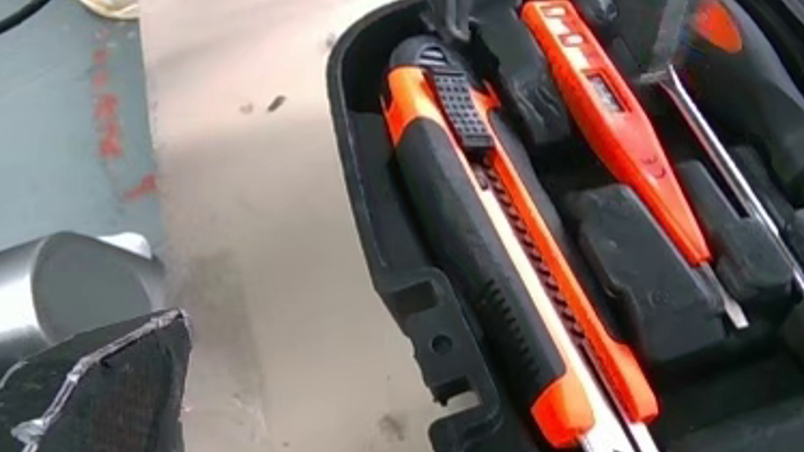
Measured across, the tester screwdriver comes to 18 mm.
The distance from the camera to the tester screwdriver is 234 mm.
